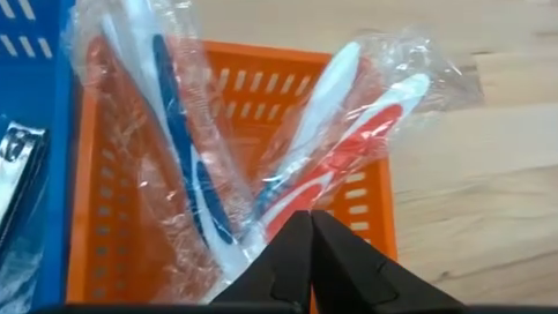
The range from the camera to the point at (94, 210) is 12.7 centimeters.
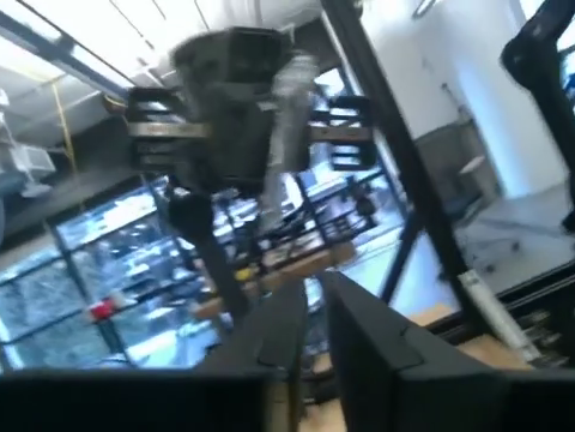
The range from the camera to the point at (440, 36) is 408.1 centimeters.
